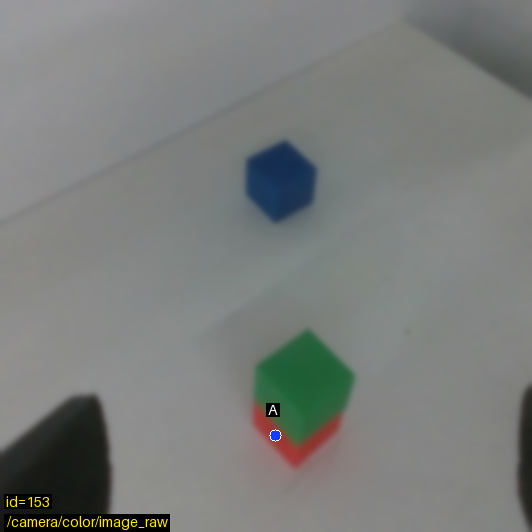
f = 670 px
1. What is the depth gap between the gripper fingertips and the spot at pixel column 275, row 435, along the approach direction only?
34.6 cm.
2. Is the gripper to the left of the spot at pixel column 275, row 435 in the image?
Nope.
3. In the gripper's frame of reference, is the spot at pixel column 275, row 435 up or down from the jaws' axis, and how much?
24.7 cm down.
